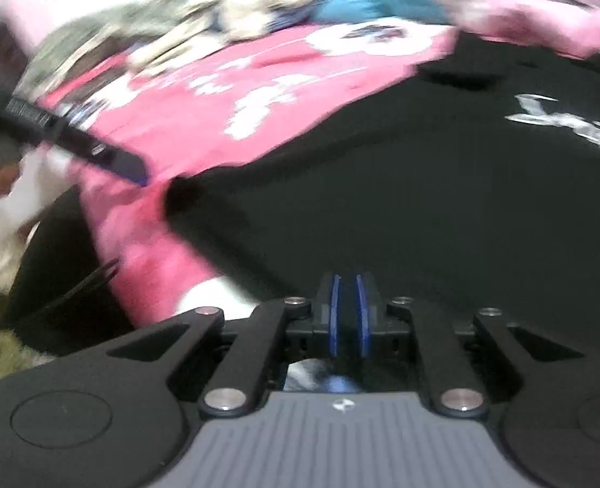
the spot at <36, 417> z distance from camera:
0.051 metres
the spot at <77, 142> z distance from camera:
0.226 metres
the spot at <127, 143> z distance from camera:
0.407 metres
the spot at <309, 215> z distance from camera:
0.272 metres
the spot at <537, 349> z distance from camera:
0.071 metres
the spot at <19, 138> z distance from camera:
0.200 metres
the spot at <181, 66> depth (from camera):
0.586 metres
